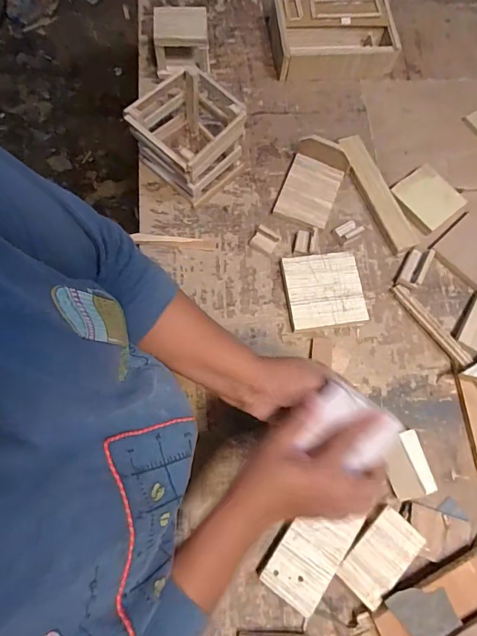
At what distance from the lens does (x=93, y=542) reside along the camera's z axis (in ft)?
0.818

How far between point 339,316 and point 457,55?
0.605 m

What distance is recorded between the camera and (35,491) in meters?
0.226

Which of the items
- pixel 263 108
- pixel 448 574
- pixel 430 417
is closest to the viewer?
pixel 448 574

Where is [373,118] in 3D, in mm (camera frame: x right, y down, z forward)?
(247, -365, 720)

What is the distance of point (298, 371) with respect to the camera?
0.384 m

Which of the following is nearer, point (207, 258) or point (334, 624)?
point (334, 624)

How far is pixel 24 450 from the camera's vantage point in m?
0.224

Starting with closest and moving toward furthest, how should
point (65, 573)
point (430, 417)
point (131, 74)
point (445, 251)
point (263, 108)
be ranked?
point (65, 573) → point (430, 417) → point (445, 251) → point (263, 108) → point (131, 74)

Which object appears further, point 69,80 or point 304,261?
point 69,80

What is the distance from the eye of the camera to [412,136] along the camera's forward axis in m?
0.710

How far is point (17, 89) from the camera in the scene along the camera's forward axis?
1702 millimetres

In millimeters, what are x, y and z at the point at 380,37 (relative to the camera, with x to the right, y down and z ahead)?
(262, -518, 727)

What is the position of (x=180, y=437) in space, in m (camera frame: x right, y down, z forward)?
(-0.053, 0.109, 0.364)

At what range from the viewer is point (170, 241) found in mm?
635

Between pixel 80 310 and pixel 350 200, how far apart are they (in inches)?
20.80

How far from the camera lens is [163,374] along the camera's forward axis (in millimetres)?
383

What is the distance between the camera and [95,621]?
0.255m

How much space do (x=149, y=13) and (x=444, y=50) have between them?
59.0 cm

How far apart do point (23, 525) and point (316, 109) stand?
0.752 m

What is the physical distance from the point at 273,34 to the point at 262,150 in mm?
253

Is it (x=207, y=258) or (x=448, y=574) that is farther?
(x=207, y=258)

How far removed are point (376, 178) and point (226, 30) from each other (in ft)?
1.360
